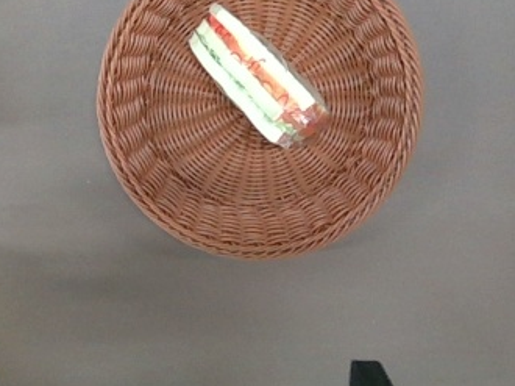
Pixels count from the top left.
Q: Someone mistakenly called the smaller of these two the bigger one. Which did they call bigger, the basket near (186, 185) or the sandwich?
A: The sandwich.
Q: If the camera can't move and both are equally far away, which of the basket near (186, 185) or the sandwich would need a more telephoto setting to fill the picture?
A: The sandwich.
